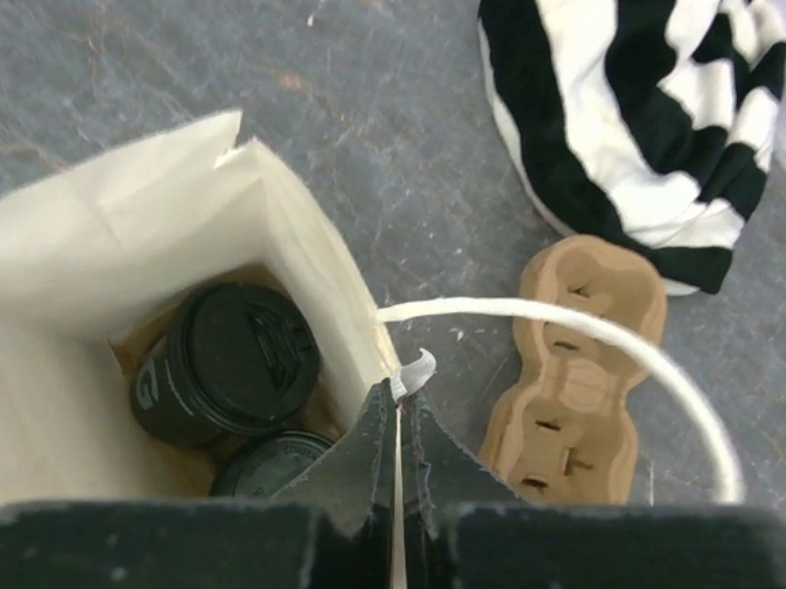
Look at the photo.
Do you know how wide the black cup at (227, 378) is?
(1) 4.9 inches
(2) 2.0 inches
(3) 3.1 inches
(3)
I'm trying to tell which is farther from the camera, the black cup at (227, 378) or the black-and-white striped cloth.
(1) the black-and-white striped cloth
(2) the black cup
(1)
